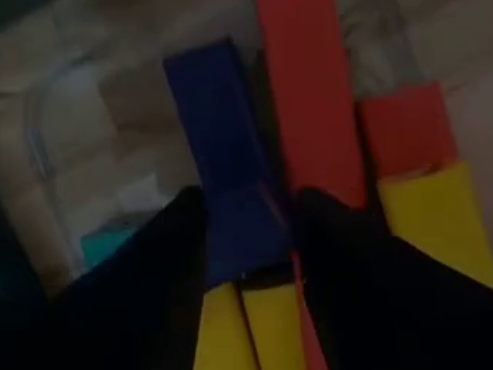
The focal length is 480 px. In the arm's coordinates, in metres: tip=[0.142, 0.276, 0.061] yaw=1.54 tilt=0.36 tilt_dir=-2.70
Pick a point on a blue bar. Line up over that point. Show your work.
Blue bar: at (222, 140)
Spot straight below the gripper: (266, 189)
Error right in the image ≈ -0.014 m
Error up in the image ≈ 0.015 m
Image right, in the arm's axes = (cos(yaw), sin(yaw)) = (cos(1.54), sin(1.54)) = (0.031, 1.000)
Image up, in the arm's axes = (-sin(yaw), cos(yaw)) = (-1.000, 0.031)
Move = error right * image right + error up * image up = -0.014 * (0.031, 1.000) + 0.015 * (-1.000, 0.031) = (-0.015, -0.014) m
New position = tip + move = (0.142, 0.276) + (-0.015, -0.014) = (0.127, 0.262) m
Length of the move = sqrt((-0.015)^2 + (-0.014)^2) = 0.021 m
Lined up to begin with (within 0.02 m)? 0.021 >= 0.02, so no
